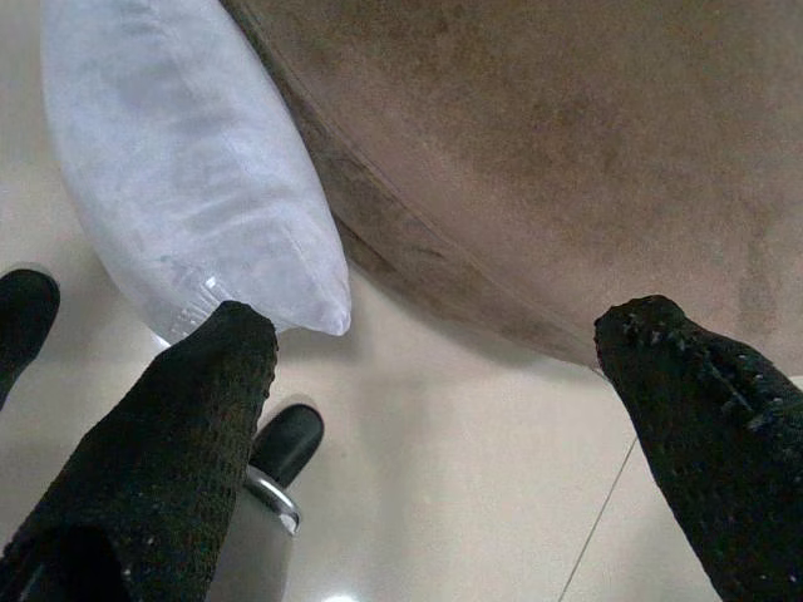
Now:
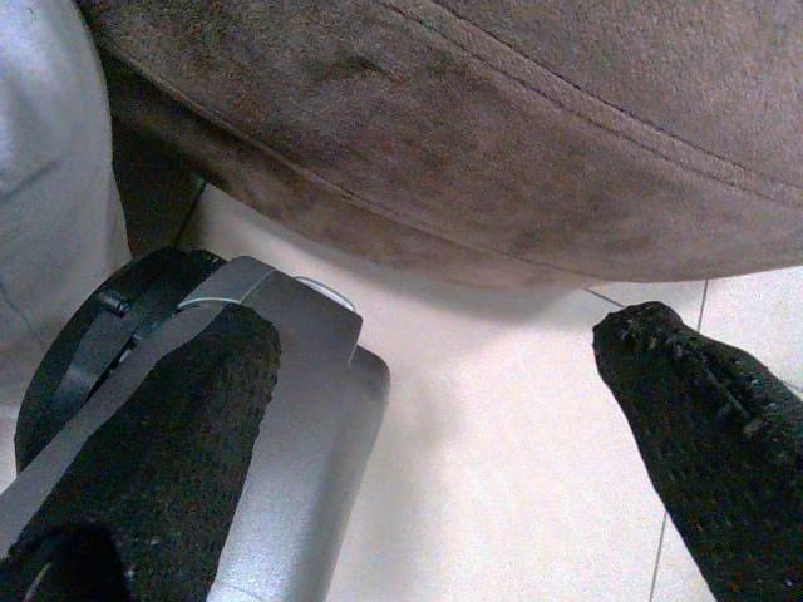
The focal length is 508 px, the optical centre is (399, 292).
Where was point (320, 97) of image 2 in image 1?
[415, 248]
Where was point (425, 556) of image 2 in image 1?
[416, 508]
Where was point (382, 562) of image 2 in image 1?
[386, 504]
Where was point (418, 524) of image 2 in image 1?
[415, 486]
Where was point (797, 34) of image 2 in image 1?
[623, 274]
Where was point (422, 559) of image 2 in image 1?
[413, 510]
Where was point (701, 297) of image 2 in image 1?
hidden
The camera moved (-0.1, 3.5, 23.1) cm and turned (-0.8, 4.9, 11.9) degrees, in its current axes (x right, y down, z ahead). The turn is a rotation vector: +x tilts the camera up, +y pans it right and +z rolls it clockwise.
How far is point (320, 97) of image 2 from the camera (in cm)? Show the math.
Same point in image 1: (415, 248)
Lens distortion: small
Without the rotation = (415, 248) rotated by (0.8, -4.9, -11.9) degrees = (362, 243)
Disparity in y = 243 - 97 = 146 px
Pixels from centre = 243 - 292 = -49 px
Depth = (focal length * move down - pixels from centre * move ahead) / disparity = (508 * 3.5 - (-49) * 23.1) / 146 = (1778 - (-1131.9)) / 146 = 2909.9 / 146 = 19.9 cm
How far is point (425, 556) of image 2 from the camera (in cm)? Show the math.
Same point in image 1: (416, 508)
Lens distortion: small
Without the rotation = (416, 508) rotated by (0.8, -4.9, -11.9) degrees = (416, 496)
Disparity in y = 496 - 556 = -60 px
Pixels from centre = 496 - 292 = 204 px
Depth = (focal length * move down - pixels from centre * move ahead) / disparity = (508 * 3.5 - 204 * 23.1) / (-60) = (1778 - 4712.4) / (-60) = -2934.4 / (-60) = 48.9 cm
